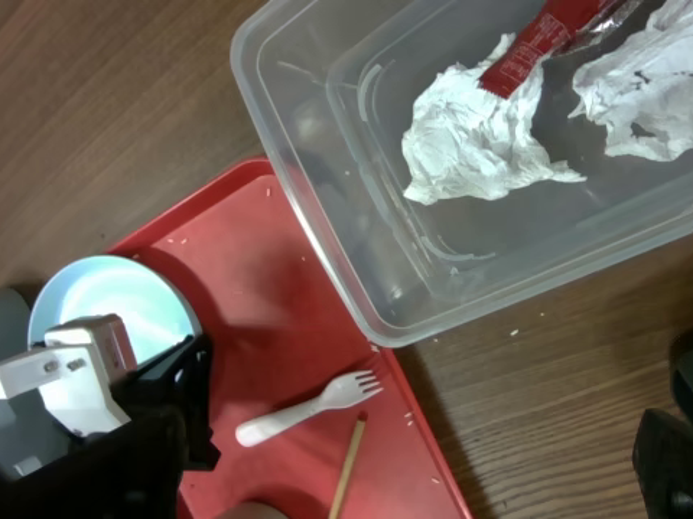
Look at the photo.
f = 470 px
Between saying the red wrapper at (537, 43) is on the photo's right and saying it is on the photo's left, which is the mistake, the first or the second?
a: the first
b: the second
b

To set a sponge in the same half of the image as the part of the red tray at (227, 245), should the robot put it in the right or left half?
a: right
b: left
b

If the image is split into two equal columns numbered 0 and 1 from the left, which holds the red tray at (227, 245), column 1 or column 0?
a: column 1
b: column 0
b

